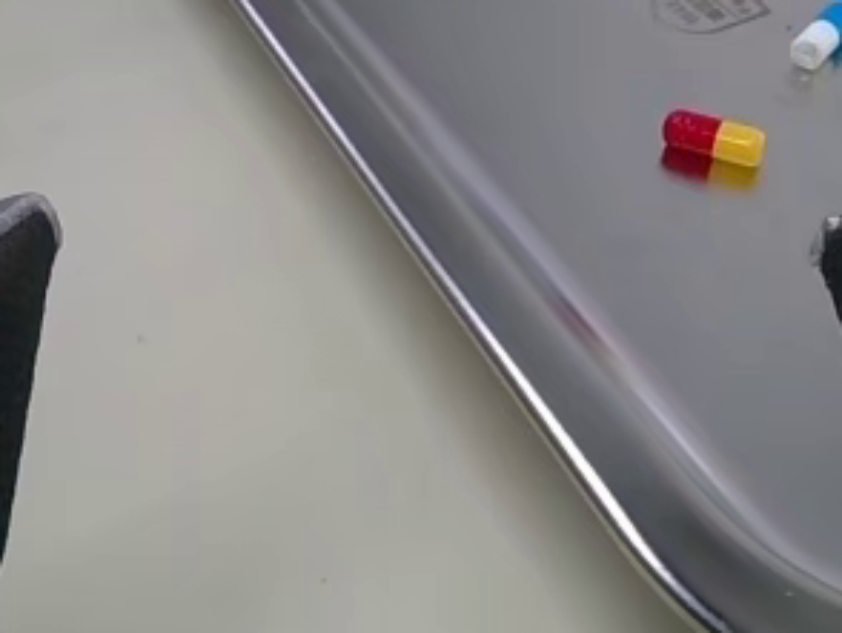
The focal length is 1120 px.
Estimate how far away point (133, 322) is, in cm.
19.6
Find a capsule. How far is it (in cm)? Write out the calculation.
Location: (703, 133)
Endpoints: (662, 124), (762, 149)
Span in pixels = sqrt((762 - 662)^2 + (149 - 124)^2) = 103 px
True span: about 1.9 cm
Depth = focal length * true span / span in pixels = 1120 * 1.9 / 103 = 20.7 cm
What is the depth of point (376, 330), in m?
0.19
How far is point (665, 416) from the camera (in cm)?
16.8
